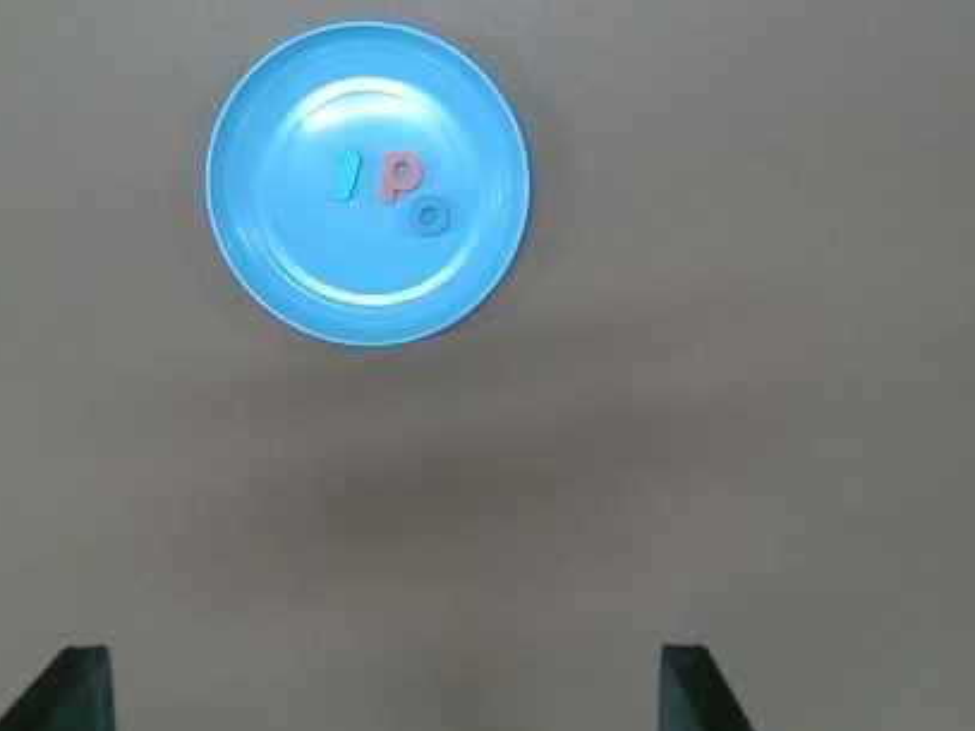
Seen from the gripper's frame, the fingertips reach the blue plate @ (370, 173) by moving 4.0 centimetres to the left, 11.3 centimetres up and 43.0 centimetres forward.
